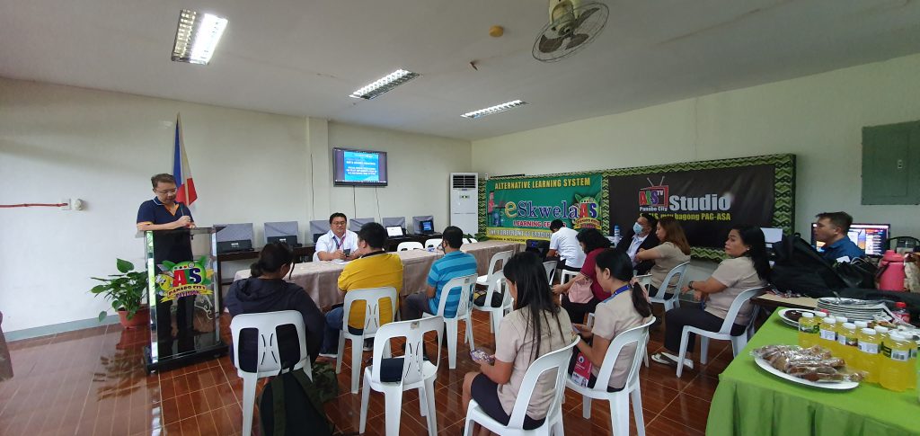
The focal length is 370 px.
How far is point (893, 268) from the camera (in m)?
2.35
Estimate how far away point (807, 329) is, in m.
1.62
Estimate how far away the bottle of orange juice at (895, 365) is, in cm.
124.0
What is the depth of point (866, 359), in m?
1.34
